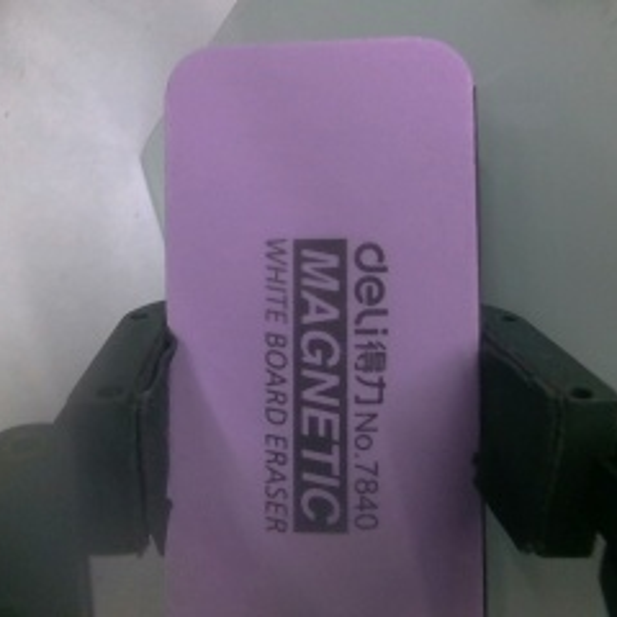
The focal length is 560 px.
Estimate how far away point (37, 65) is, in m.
0.214
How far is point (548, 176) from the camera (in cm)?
11.0
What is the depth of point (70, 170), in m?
0.195
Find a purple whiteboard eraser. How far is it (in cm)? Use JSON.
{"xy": [325, 520], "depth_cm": 7.7}
